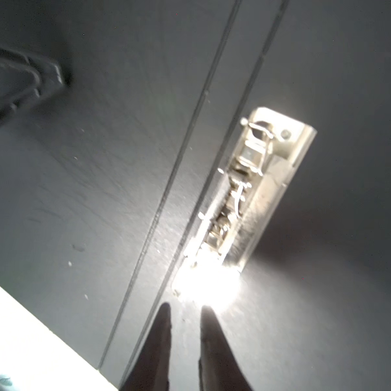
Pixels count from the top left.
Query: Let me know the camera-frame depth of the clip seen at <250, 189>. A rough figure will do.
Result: Approx. 106 mm
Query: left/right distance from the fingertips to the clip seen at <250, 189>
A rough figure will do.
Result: Right by 32 mm
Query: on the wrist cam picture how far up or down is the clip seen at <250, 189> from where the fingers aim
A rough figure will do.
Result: Up by 40 mm
